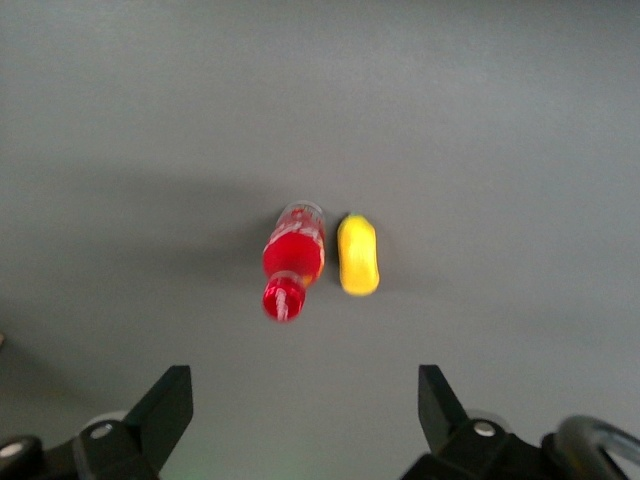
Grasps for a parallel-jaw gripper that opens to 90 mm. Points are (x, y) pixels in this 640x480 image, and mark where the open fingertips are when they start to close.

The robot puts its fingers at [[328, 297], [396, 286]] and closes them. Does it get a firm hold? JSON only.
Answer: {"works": false, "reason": "slips"}

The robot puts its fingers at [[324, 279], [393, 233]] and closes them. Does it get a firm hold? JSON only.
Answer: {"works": true}

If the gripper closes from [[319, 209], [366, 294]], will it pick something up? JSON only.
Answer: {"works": false, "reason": "misses"}

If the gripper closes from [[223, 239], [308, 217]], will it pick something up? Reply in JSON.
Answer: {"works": false, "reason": "misses"}

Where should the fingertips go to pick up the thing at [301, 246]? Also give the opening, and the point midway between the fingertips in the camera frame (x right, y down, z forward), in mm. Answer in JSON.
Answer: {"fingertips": [[254, 268], [322, 284]], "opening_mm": 49, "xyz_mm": [-25, 26, 272]}

